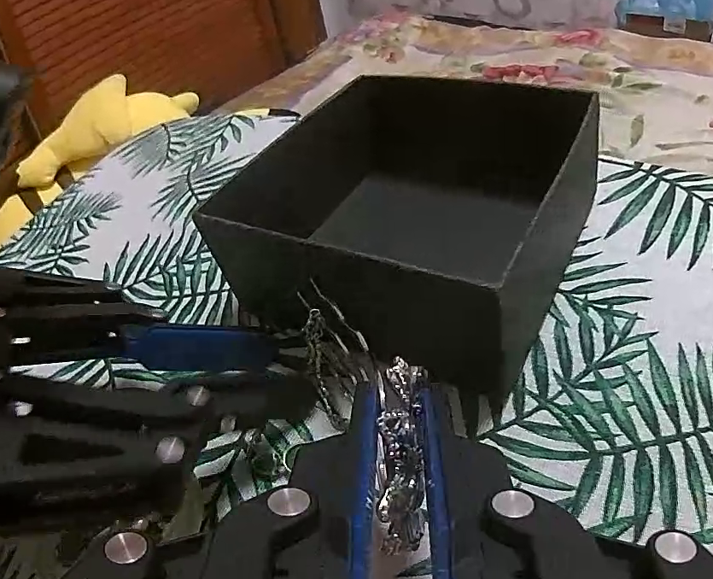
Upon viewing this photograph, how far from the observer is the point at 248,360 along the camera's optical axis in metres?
0.202

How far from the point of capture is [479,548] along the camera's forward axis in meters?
0.073

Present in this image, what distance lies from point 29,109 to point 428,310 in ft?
3.205

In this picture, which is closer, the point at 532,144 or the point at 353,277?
the point at 353,277

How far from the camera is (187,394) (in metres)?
0.146

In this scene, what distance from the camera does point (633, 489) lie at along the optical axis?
137 millimetres

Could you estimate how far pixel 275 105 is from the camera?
1042 mm

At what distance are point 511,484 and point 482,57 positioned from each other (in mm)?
1260

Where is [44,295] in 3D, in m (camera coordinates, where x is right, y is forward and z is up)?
(-0.114, 0.169, -0.003)

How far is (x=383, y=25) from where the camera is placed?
134.2 cm

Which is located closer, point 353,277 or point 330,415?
point 353,277

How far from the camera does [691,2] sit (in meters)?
1.342

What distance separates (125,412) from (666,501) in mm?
156

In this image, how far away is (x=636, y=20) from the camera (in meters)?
1.444

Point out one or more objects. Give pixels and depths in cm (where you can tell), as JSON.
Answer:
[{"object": "silver hair comb", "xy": [400, 482], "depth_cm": 11.1}, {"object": "yellow plush toy", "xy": [95, 148]}, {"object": "floral bedspread", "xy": [658, 62], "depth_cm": 97.0}]

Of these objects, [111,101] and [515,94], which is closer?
[515,94]

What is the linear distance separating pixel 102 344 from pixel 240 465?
0.218 feet

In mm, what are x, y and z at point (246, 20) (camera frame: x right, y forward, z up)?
(-296, 1216, 688)
